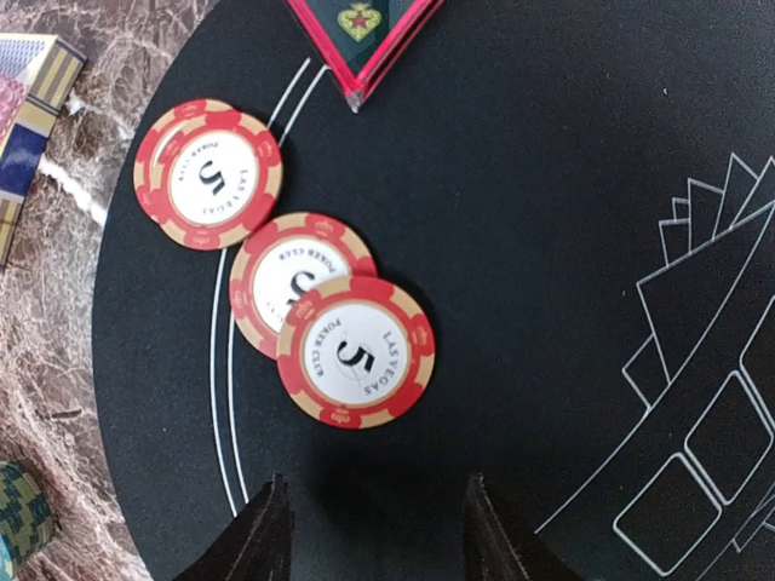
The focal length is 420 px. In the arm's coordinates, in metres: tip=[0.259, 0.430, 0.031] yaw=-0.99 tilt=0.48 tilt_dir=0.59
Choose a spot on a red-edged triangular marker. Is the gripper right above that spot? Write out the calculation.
Red-edged triangular marker: at (361, 36)
Where the gripper would land: (378, 479)
Offset right in the image ≈ -0.004 m
Offset up in the image ≈ 0.127 m
Image right, in the arm's axes = (cos(yaw), sin(yaw)) = (cos(-0.99), sin(-0.99)) = (0.549, -0.836)
Image up, in the arm's axes = (-sin(yaw), cos(yaw)) = (0.836, 0.549)
Move = offset right × image right + offset up × image up = -0.004 × (0.549, -0.836) + 0.127 × (0.836, 0.549) = (0.104, 0.073) m
New position = tip + move = (0.259, 0.430) + (0.104, 0.073) = (0.363, 0.503) m
Distance to move = √(0.104² + 0.073²) = 0.127 m
Lined up (within 0.02 m)? 0.127 ≥ 0.02, so no
